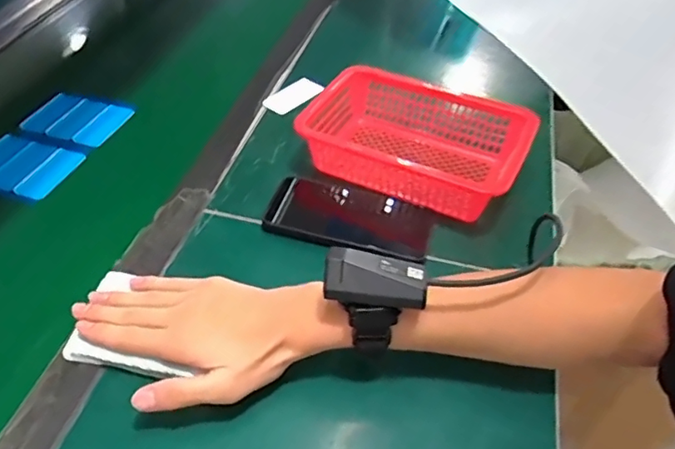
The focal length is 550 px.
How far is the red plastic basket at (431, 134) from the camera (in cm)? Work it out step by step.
Edges: (310, 102), (520, 172)
Actual span ≈ 23.5 cm
Span in the image = √((520 - 310)² + (172 - 102)²) = 221 px
Distance = focal length · actual span / span in the image = 550 · 23.5 / 221 = 58.5 cm
